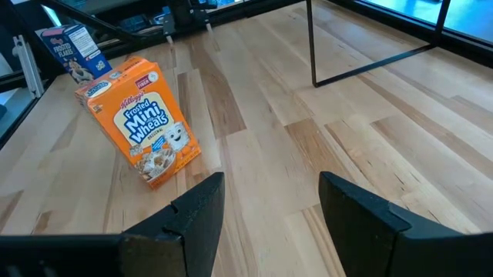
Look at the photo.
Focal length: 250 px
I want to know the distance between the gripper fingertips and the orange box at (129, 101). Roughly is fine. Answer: That's about 18 centimetres.
